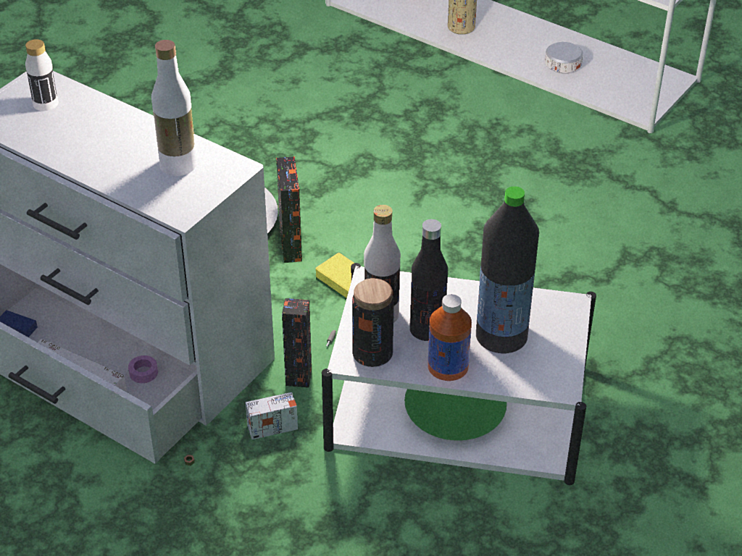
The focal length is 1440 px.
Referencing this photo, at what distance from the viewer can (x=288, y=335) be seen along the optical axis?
2.515 metres

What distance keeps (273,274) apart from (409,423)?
0.476 meters

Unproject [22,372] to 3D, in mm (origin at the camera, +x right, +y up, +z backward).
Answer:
(-608, -165, -2518)

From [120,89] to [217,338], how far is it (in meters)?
1.029

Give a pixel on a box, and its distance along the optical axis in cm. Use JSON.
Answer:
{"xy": [297, 342], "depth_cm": 252.4}

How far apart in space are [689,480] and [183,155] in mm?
1008

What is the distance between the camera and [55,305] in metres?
2.740

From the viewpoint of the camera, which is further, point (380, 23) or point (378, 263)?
point (380, 23)

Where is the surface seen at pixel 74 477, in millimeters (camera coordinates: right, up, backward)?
(-503, -338, -2448)

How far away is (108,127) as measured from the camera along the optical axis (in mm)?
2423

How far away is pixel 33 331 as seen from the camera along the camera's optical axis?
268.7cm

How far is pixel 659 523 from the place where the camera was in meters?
2.382

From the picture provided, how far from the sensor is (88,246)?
239.4cm

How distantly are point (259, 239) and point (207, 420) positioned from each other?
0.345 meters

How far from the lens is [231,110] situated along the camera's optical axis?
3214mm

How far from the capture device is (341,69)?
3.331m

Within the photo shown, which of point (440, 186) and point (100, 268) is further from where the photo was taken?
point (440, 186)
